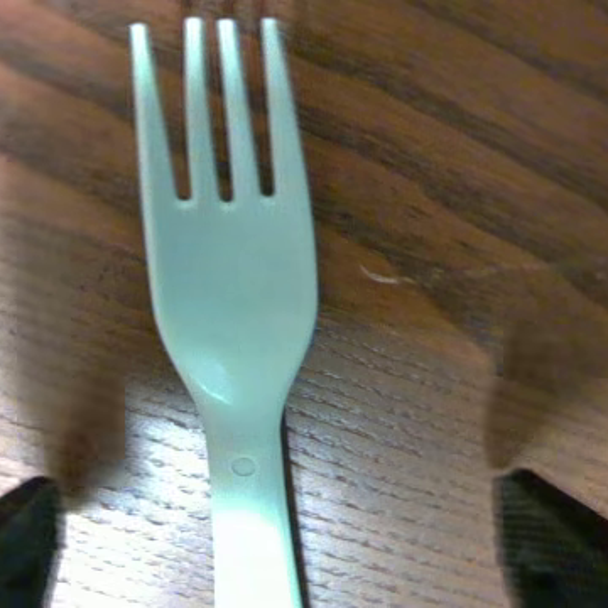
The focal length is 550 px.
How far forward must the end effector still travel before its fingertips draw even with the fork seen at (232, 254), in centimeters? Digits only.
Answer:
0.9
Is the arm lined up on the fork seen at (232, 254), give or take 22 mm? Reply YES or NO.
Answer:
NO
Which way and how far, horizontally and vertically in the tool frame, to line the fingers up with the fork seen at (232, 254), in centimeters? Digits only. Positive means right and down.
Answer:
-0.8, -4.2
